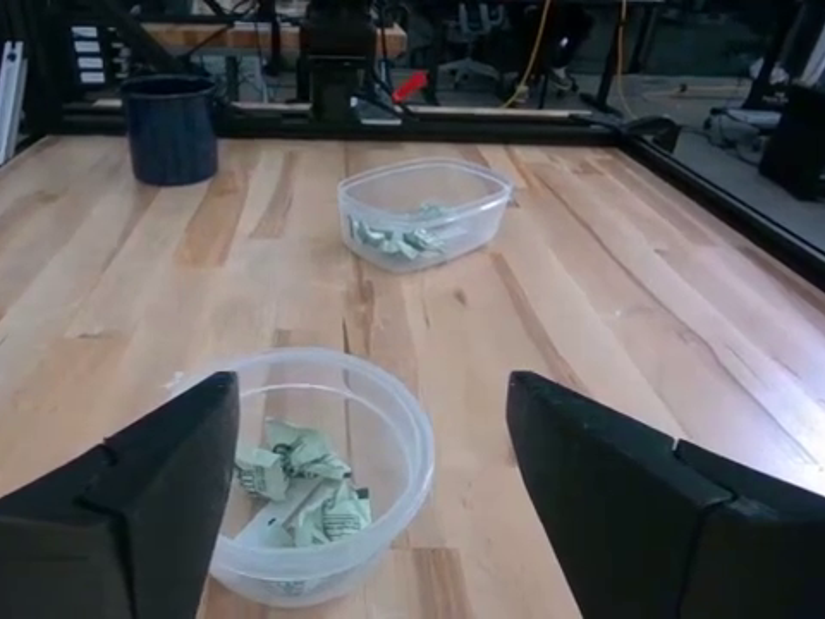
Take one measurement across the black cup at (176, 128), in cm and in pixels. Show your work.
Real size ≈ 8.0 cm
Opposite edges: (128, 133), (212, 126)
Size in pixels = √((212 − 128)² + (133 − 126)²) = 84 px
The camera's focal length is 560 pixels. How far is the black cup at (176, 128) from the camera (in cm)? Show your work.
Distance from the camera = focal length × real size / size in pixels = 560 × 8.0 / 84 = 53.3 cm
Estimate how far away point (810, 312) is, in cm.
38.9
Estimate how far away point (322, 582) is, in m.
0.209
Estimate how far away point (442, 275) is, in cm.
42.1
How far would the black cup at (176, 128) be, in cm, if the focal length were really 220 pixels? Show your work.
Distance from the camera = focal length × real size / size in pixels = 220 × 8.0 / 84 = 21.0 cm
